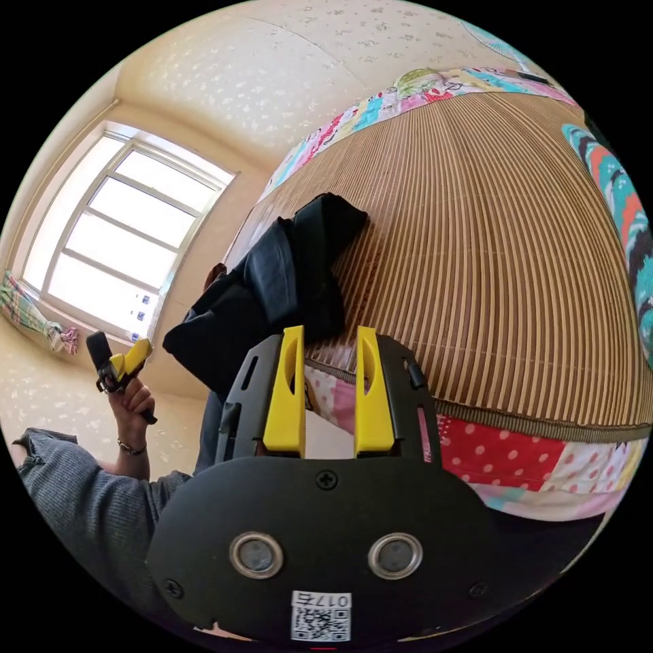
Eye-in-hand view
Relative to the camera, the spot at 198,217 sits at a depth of 130.2 centimeters.
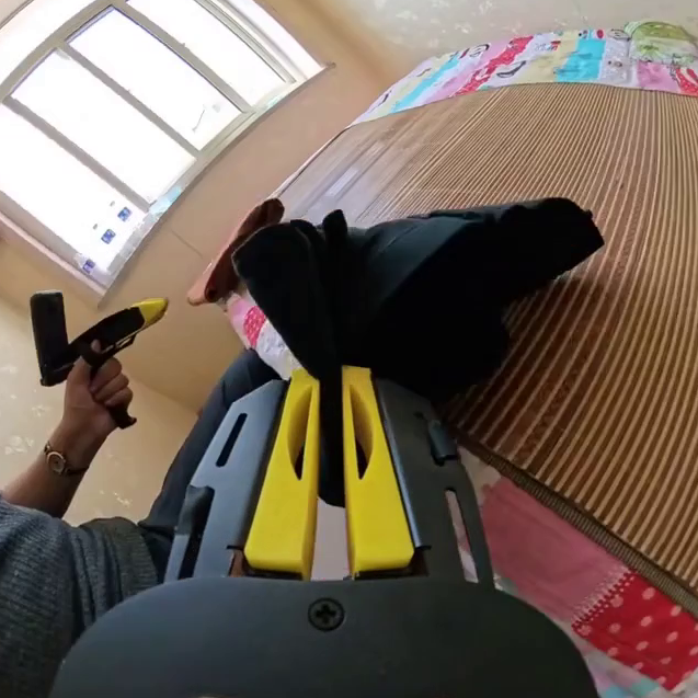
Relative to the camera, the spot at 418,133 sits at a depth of 61.1 centimeters.
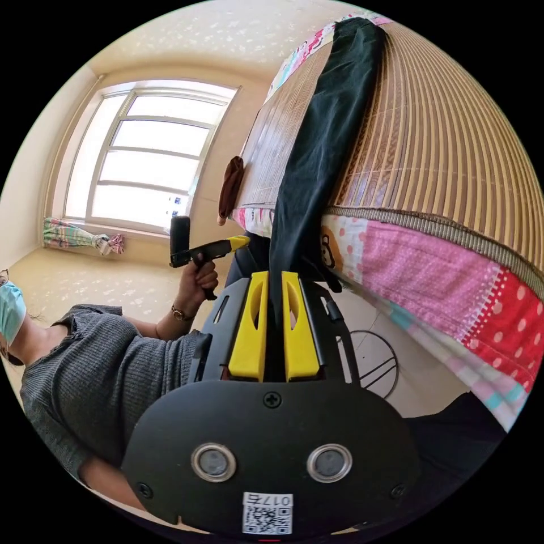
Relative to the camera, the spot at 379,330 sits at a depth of 70.8 centimeters.
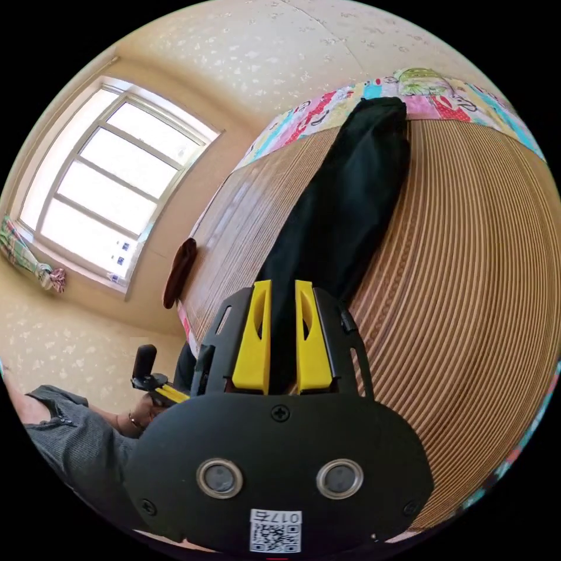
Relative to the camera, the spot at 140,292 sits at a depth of 117.7 centimeters.
